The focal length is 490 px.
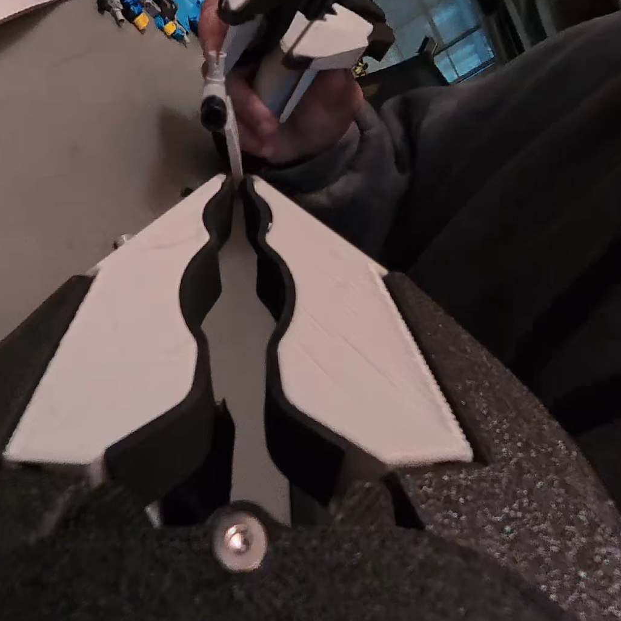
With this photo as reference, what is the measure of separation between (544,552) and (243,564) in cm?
3.4

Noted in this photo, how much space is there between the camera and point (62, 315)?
81 millimetres

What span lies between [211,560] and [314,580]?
11mm

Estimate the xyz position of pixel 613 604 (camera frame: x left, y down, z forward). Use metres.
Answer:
(-0.030, 0.029, 0.061)

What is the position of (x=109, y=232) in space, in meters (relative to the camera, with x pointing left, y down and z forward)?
(0.091, -0.037, 0.206)

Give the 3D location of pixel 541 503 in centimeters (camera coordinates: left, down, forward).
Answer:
(-2.7, 2.2, 6.8)

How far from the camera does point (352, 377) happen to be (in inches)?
3.10

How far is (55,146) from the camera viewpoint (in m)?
0.193

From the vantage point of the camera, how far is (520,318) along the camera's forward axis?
33.1 centimetres

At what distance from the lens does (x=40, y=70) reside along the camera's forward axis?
0.201 metres

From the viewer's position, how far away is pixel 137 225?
8.99 inches

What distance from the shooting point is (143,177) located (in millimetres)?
251

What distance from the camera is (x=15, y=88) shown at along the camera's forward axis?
0.597ft

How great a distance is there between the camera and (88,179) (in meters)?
0.205
